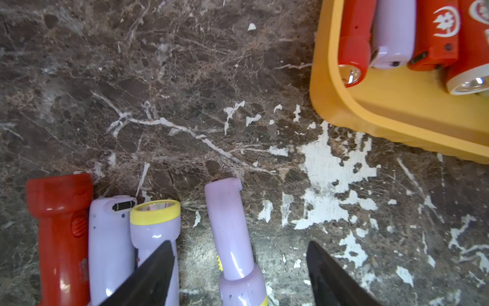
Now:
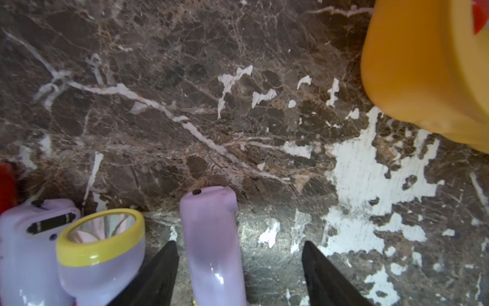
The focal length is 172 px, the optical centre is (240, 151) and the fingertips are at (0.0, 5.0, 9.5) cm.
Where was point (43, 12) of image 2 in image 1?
[116, 79]
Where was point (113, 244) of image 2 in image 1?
[166, 212]
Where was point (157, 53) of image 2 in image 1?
[185, 98]
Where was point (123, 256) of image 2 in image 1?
[171, 222]
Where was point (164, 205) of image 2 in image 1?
[191, 196]
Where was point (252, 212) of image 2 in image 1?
[252, 196]
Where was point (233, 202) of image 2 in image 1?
[240, 186]
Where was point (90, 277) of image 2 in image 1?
[152, 232]
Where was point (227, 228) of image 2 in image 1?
[237, 204]
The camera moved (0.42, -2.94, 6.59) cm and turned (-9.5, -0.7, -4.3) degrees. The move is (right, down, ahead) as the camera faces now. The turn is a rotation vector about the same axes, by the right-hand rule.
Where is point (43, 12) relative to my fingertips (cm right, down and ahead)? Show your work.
Same point in image 1: (116, 79)
Lens distortion: small
With the camera's turn undone = (116, 79) rotated by (9.5, 0.7, 4.3) degrees = (115, 33)
Parallax in x = 115 − 43 = 72 px
Pixels from centre = 115 − 240 = -125 px
Depth = (focal length × move right − pixels from centre × move ahead) / parallax = (172 × 0.42 − (-125) × 6.59) / 72 = (72.24 − (-823.75)) / 72 = 895.99 / 72 = 12.4 cm
Right of the camera ≈ -14.3 cm
Down from the camera ≈ -9.5 cm
Offset = (right, down, depth) − fingertips = (-14.3, -9.5, 12.4) − (0.0, 5.0, 9.5) = (-14.3, -14.5, 2.9) cm
Would closing now pinch that exact spot? no
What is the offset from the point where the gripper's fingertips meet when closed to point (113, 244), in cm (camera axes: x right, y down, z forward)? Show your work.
Same point in image 1: (166, 212)
Lens distortion: small
With the camera's turn undone = (166, 212) rotated by (9.5, 0.7, 4.3) degrees = (168, 176)
Parallax in y = 176 − 244 = -68 px
Pixels from centre = 176 − 151 = 25 px
Depth = (focal length × move down − pixels from centre × move ahead) / parallax = (172 × (-2.94) − 25 × 6.59) / (-68) = (-505.68 − 164.75) / (-68) = -670.43 / (-68) = 9.9 cm
Right of the camera ≈ -7.3 cm
Down from the camera ≈ 5.0 cm
Offset = (right, down, depth) − fingertips = (-7.3, 5.0, 9.9) − (0.0, 5.0, 9.5) = (-7.3, 0.0, 0.4) cm
Would closing now pinch that exact spot? no
